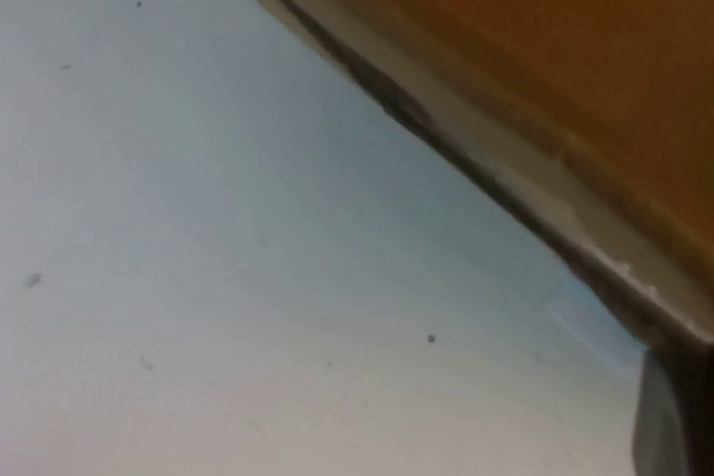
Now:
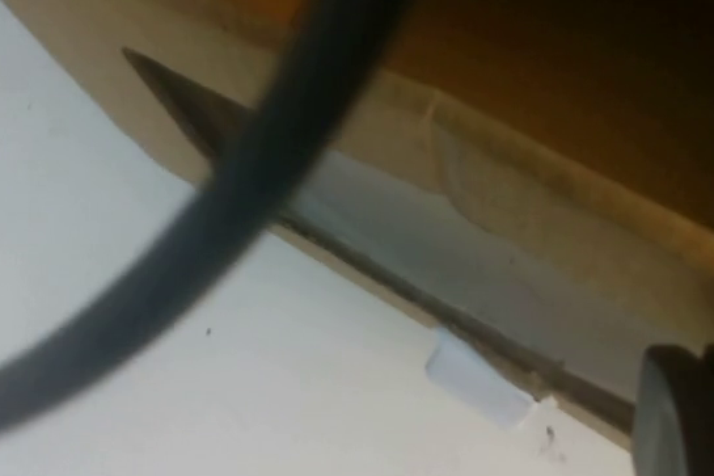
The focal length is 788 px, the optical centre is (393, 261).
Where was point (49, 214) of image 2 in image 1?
out of view
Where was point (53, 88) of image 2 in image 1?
out of view
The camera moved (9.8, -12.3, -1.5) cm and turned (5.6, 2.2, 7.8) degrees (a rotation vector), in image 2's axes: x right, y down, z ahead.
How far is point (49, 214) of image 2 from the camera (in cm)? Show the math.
Match in image 1: out of view, so can't triangulate
Estimated depth ≈ 47.9 cm
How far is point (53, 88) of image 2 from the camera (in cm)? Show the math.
Match in image 1: out of view, so can't triangulate
Estimated depth ≈ 51.6 cm
